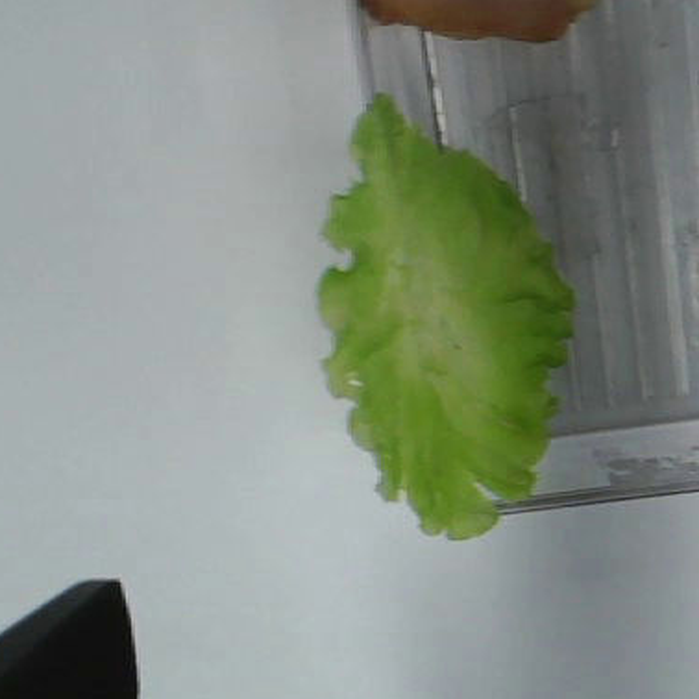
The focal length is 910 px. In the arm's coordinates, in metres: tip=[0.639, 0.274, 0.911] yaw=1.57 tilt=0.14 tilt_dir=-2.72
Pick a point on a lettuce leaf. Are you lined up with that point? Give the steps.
Lettuce leaf: pixel (448, 348)
Where the gripper would land: (478, 387)
Error right in the image ~ -0.009 m
Error up in the image ~ 0.012 m
Image right, in the arm's axes = (cos(yaw), sin(yaw)) = (cos(1.57), sin(1.57)) = (0.001, 1.000)
Image up, in the arm's axes = (-sin(yaw), cos(yaw)) = (-1.000, 0.001)
Move = error right * image right + error up * image up = -0.009 * (0.001, 1.000) + 0.012 * (-1.000, 0.001) = (-0.012, -0.009) m
New position = tip + move = (0.639, 0.274) + (-0.012, -0.009) = (0.627, 0.265) m
Length of the move = sqrt((-0.012)**2 + (-0.009)**2) = 0.015 m
Lined up (within 0.02 m)? 0.015 < 0.02, so yes
